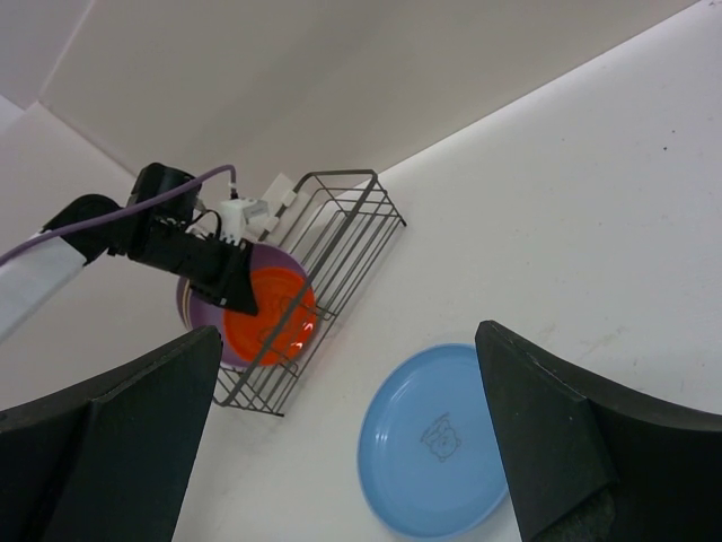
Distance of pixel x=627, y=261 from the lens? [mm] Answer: Close to 439 mm.
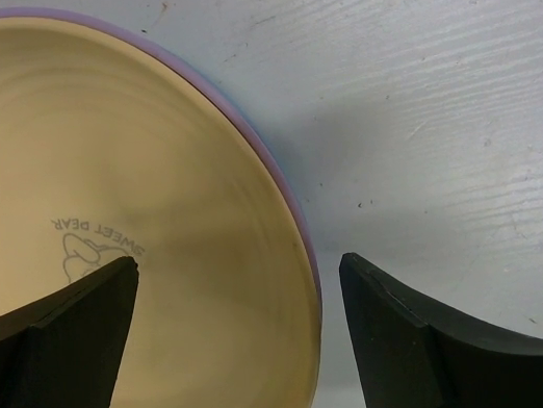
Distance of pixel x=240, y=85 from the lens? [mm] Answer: Close to 159 mm.
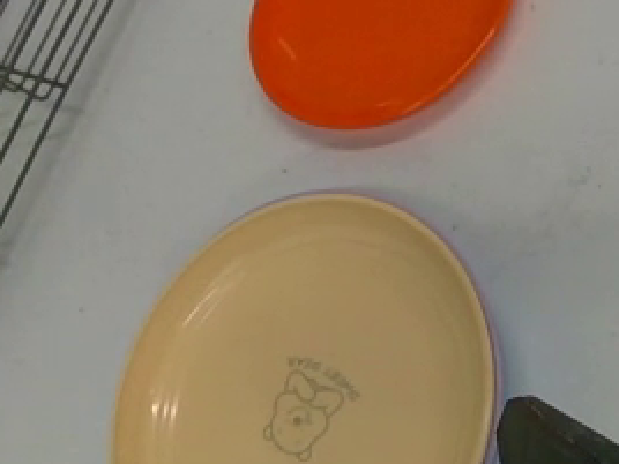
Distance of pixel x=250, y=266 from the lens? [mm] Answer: Close to 449 mm.
